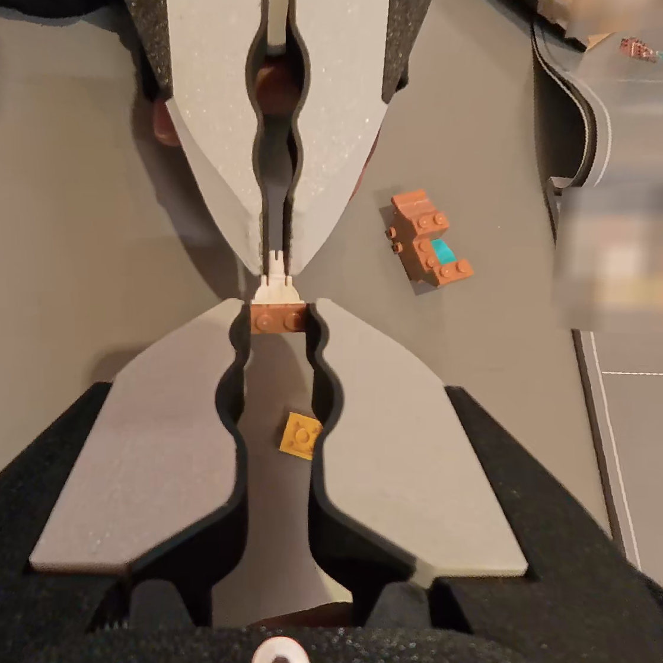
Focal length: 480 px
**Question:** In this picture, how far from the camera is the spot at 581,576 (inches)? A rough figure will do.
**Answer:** Looks like 3 in.

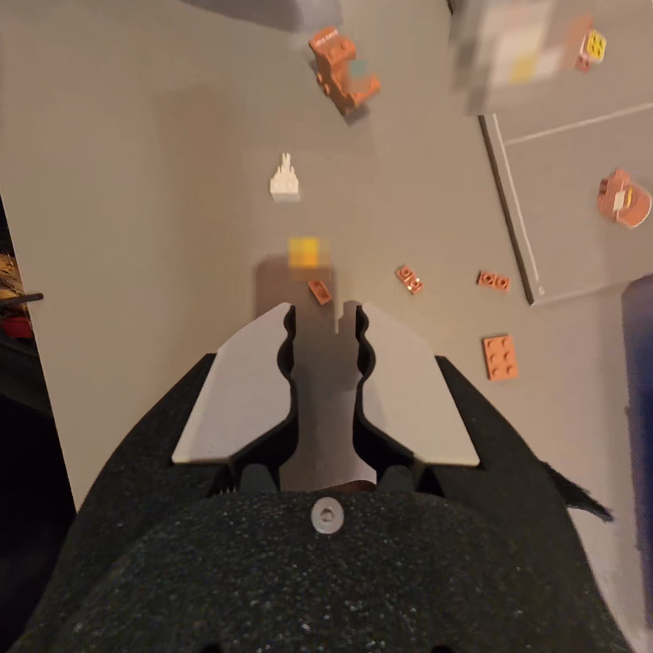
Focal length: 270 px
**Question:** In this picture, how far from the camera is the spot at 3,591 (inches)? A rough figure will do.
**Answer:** Looks like 6 in.

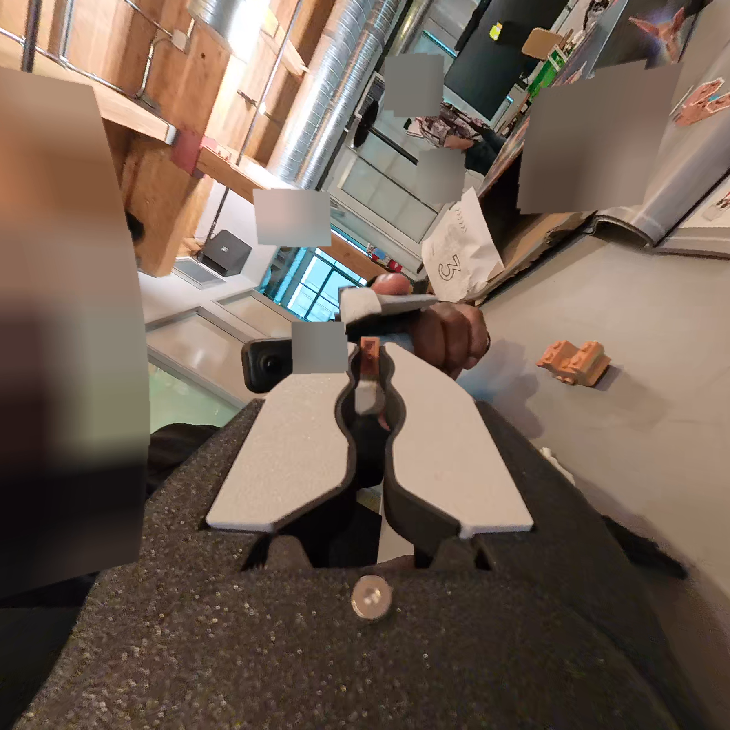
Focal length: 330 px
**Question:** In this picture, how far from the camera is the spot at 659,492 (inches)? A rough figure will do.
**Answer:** Looks like 5 in.

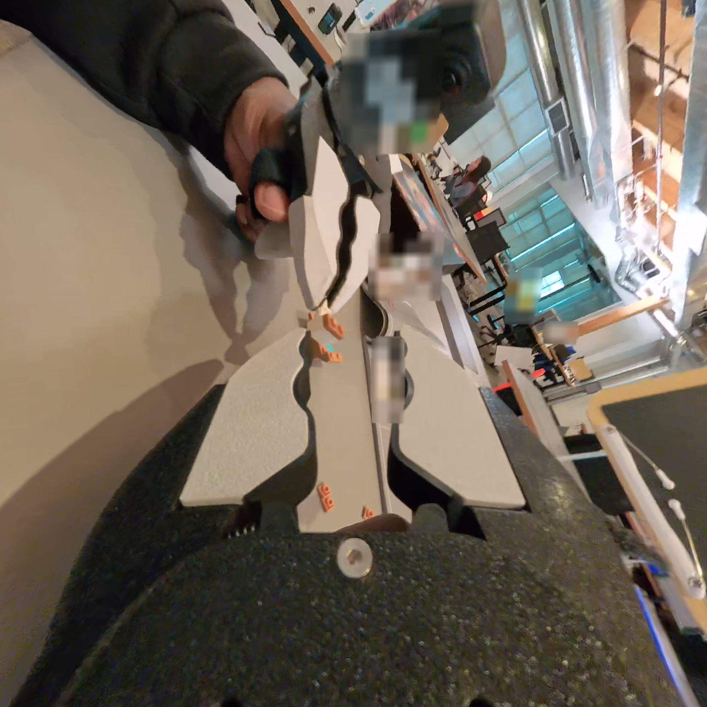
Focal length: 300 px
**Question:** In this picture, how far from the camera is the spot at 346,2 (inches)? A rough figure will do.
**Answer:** Looks like 82 in.

